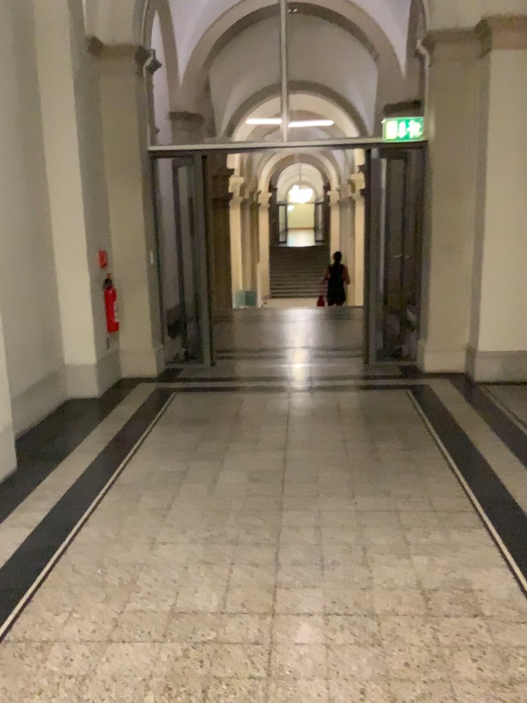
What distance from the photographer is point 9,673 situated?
2445 millimetres

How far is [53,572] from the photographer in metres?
3.15

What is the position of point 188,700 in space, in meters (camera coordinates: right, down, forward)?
(-0.24, 1.12, 2.29)

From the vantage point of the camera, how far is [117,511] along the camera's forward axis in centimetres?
379

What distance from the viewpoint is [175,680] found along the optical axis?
7.85 feet

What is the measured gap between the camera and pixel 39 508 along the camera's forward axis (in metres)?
3.86

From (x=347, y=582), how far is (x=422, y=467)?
146 cm

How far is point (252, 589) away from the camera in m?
2.98

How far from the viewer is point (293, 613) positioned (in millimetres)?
2792

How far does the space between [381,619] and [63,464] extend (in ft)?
8.21

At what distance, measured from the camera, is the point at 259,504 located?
3848 mm

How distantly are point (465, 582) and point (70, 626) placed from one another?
62.7 inches

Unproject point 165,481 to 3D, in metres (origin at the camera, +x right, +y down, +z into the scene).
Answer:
(-0.57, 0.76, 4.21)

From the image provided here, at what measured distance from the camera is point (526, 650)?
8.27ft

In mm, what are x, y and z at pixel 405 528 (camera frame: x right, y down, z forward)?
(687, 859, 3511)
